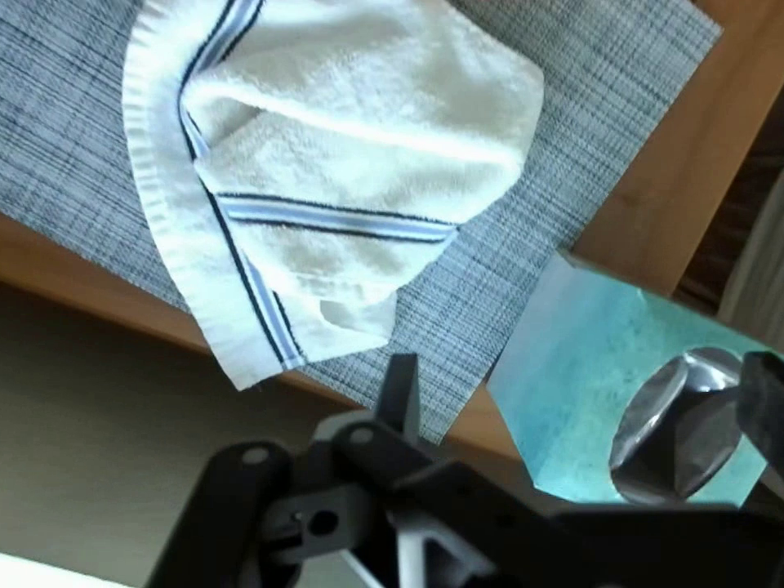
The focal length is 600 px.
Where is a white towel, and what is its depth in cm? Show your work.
Position in the image: (331, 117)
Edges: (140, 193), (502, 193)
Size in pixels = 502 - 140 = 362 px
Actual size: about 20.5 cm
Distance = focal length * actual size / size in pixels = 600 * 20.5 / 362 = 34.0 cm
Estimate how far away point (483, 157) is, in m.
0.345
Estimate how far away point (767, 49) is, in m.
0.392
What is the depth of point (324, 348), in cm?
38.8
